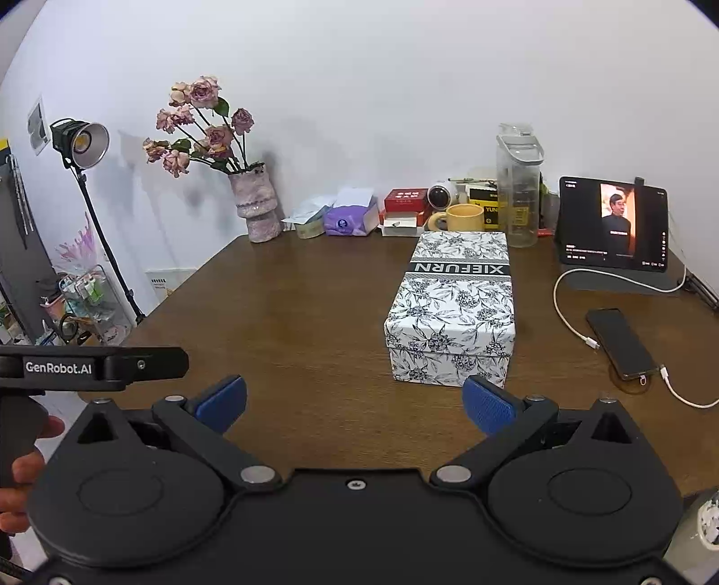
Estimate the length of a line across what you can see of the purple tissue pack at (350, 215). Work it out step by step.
Actual span ≈ 8.0 cm
Edge pixels: (348, 205), (356, 235)
Apparent span = √((356 − 348)² + (235 − 205)²) = 31 px
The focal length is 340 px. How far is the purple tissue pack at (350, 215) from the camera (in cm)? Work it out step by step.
Distance from the camera = focal length × actual span ÷ apparent span = 340 × 8.0 ÷ 31 = 87.7 cm
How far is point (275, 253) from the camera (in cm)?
86.4
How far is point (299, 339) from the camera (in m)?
0.55
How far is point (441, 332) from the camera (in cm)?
36.4
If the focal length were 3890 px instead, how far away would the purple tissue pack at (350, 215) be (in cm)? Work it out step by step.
Distance from the camera = focal length × actual span ÷ apparent span = 3890 × 8.0 ÷ 31 = 1003.9 cm
